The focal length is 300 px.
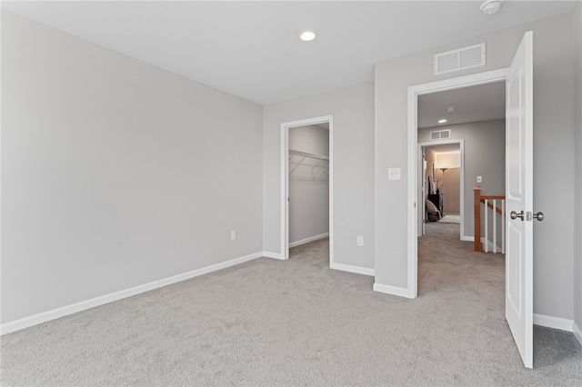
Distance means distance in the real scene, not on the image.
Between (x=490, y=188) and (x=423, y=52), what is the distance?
420cm

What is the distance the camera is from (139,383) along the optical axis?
1.60 meters

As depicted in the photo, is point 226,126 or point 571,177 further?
point 226,126

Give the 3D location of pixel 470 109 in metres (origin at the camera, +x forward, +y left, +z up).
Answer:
(4.96, -3.00, 1.41)

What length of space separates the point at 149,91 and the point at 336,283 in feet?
9.36

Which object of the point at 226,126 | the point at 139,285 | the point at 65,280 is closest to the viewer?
the point at 65,280

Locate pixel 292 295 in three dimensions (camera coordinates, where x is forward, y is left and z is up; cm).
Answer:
(290, -1, -100)

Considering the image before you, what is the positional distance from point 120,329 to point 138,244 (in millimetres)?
947

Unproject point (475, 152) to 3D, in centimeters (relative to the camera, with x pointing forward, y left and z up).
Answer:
(593, -368, 83)

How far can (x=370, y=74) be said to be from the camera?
3377mm

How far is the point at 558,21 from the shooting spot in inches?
88.4

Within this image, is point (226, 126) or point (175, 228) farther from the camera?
point (226, 126)

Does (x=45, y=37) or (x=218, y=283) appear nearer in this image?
(x=45, y=37)

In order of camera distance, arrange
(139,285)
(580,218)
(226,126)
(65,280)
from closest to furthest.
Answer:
1. (580,218)
2. (65,280)
3. (139,285)
4. (226,126)

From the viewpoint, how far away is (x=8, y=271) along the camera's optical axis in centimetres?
217

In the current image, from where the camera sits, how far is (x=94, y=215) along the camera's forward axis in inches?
104

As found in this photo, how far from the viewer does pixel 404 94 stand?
9.45ft

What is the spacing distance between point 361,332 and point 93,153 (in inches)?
106

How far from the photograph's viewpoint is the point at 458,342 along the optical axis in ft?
6.59

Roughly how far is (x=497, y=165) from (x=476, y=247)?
187 cm

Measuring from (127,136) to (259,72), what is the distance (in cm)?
154

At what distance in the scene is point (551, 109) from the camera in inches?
88.3

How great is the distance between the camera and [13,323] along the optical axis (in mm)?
2182
